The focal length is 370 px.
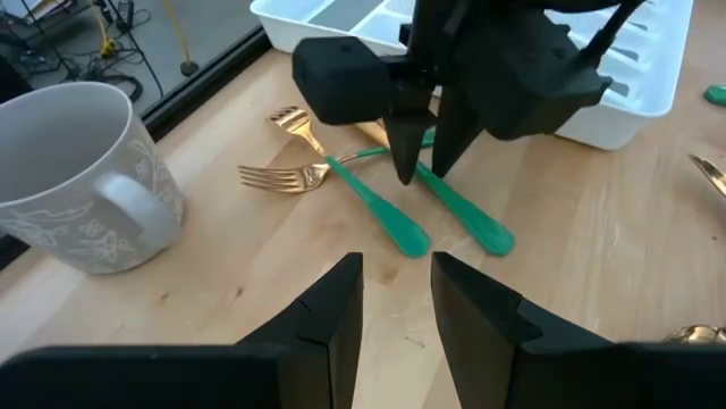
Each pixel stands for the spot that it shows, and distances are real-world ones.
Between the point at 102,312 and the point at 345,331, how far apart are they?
243 millimetres

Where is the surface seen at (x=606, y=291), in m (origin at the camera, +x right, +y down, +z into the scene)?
(0.150, 0.052, 0.228)

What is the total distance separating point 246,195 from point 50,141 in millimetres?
132

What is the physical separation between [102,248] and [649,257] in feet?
1.151

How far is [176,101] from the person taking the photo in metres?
0.342

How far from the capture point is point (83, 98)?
0.237 m

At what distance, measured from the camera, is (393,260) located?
250 millimetres

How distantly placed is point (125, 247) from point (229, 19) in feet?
7.581

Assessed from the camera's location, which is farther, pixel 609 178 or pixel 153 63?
pixel 153 63

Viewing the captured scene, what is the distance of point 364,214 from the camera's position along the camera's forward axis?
10.80 inches

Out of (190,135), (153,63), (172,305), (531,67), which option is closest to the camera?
(531,67)

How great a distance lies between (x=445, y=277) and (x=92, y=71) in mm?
2384

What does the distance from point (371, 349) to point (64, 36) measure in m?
2.651

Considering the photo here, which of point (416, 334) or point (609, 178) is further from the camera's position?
point (609, 178)

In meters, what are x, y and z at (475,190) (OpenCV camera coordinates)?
(0.084, -0.014, 0.281)

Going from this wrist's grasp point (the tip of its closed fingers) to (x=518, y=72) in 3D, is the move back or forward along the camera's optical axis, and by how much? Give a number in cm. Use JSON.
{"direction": "forward", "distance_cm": 5.2}

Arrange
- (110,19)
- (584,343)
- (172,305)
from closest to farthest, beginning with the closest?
(584,343) → (172,305) → (110,19)

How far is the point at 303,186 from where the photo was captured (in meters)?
0.293

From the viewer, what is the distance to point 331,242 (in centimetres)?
26.1

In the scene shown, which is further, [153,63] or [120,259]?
[153,63]

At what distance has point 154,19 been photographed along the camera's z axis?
7.093 feet

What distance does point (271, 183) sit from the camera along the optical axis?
0.976 feet

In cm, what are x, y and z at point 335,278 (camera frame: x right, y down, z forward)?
(-0.7, 1.6, 8.6)

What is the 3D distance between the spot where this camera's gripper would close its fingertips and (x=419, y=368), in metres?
0.123

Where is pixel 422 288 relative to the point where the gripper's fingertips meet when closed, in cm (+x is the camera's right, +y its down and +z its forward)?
(2.6, 3.2, 12.8)

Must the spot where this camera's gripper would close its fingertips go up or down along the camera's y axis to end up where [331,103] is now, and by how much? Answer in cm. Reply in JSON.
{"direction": "up", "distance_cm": 7.0}

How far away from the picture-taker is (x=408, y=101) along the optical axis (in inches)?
8.31
